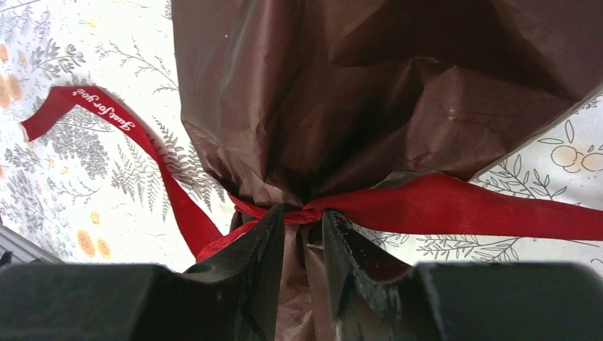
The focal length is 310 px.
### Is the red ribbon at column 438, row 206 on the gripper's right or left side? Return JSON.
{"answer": "right"}

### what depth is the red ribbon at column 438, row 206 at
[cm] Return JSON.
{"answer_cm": 12.1}

